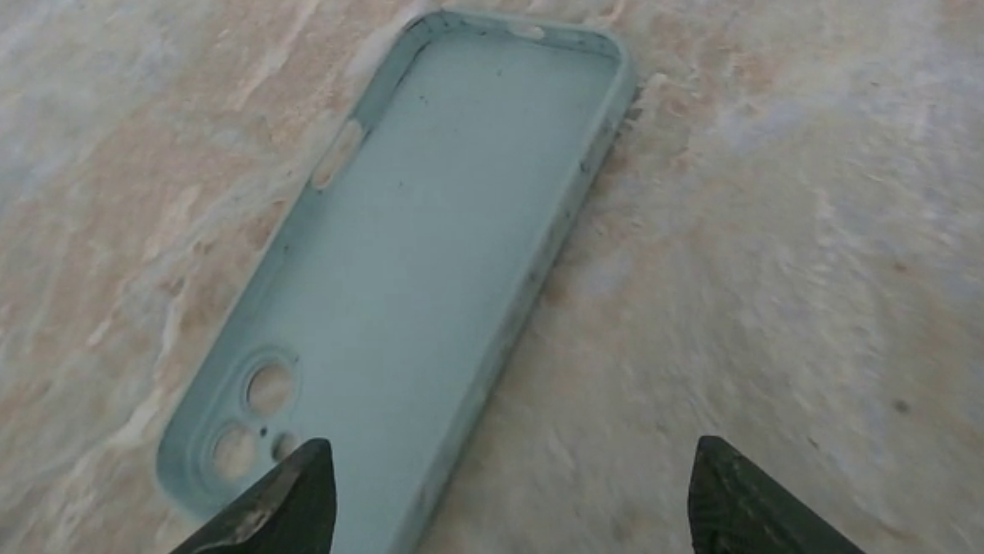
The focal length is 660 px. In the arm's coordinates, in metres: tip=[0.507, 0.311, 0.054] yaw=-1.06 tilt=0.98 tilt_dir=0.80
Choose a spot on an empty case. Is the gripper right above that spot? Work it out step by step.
Empty case: at (427, 282)
Spot straight below the gripper: (600, 499)
Offset right in the picture ~ -0.041 m
Offset up in the picture ~ 0.053 m
Picture right, in the arm's axes = (cos(yaw), sin(yaw)) = (cos(-1.06), sin(-1.06)) = (0.489, -0.872)
Picture up, in the arm's axes = (-sin(yaw), cos(yaw)) = (0.872, 0.489)
Move = offset right * picture right + offset up * picture up = -0.041 * (0.489, -0.872) + 0.053 * (0.872, 0.489) = (0.026, 0.062) m
New position = tip + move = (0.507, 0.311) + (0.026, 0.062) = (0.533, 0.373) m
Length of the move = sqrt(0.026**2 + 0.062**2) = 0.067 m
Lined up (within 0.02 m)? 0.067 >= 0.02, so no
